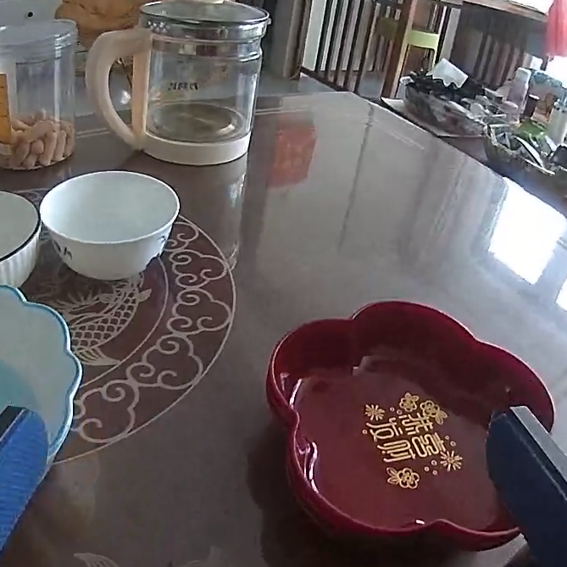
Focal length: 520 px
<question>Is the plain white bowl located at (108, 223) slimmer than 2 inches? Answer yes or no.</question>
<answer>no</answer>
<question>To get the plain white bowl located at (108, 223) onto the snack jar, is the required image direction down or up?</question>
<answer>up</answer>
